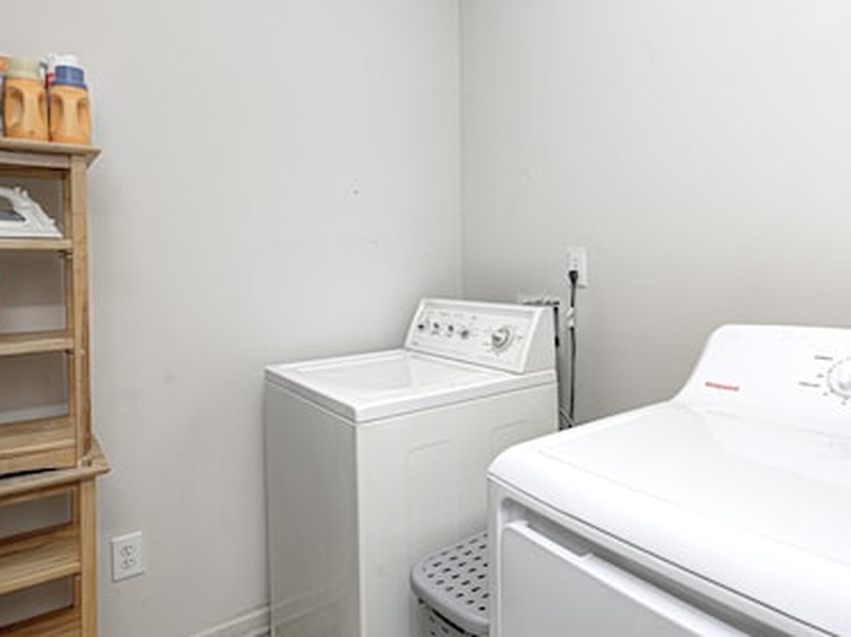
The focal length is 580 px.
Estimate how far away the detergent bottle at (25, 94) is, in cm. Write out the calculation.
Edge pixels: (22, 58), (25, 140)
Real span ~ 17.2 cm
Apparent span = sqrt((25 - 22)**2 + (140 - 58)**2) = 82 px
Depth = focal length * real span / apparent span = 580 * 17.2 / 82 = 121.7 cm
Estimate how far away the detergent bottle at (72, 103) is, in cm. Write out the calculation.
Edge pixels: (66, 62), (71, 144)
Real span ~ 18.1 cm
Apparent span = sqrt((71 - 66)**2 + (144 - 62)**2) = 82 px
Depth = focal length * real span / apparent span = 580 * 18.1 / 82 = 128.0 cm
